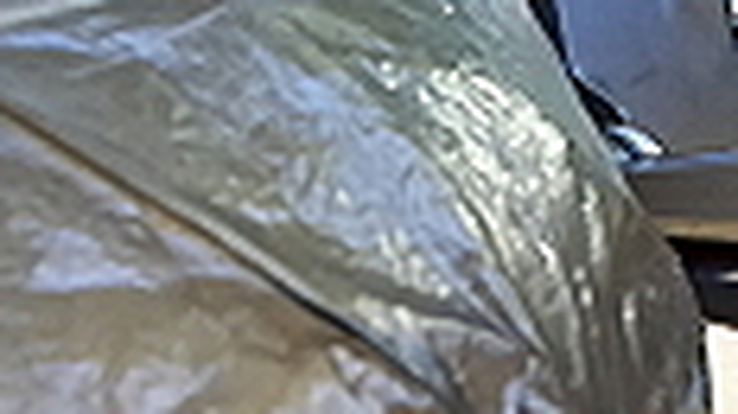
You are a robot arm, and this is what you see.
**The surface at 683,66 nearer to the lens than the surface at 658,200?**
No

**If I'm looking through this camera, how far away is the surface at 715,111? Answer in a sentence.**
Its depth is about 575 mm.

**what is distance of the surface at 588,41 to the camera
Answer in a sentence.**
That's 529 mm.

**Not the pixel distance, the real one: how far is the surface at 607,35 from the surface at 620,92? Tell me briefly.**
Just about 56 mm.

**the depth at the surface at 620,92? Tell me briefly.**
Somewhere near 530 mm.

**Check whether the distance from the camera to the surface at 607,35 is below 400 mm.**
No

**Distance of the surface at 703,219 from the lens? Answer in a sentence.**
The camera is 234 mm from the surface at 703,219.

